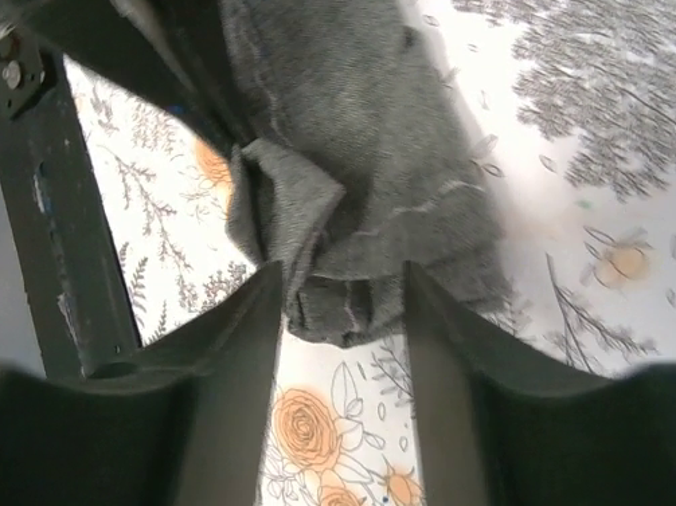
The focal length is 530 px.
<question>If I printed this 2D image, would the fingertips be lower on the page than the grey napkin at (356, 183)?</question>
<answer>yes</answer>
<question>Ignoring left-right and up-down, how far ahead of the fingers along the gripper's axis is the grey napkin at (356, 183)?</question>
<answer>59 millimetres</answer>
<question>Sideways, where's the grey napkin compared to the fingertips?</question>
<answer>right: 5 millimetres</answer>
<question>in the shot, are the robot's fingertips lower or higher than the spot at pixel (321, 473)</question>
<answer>higher</answer>
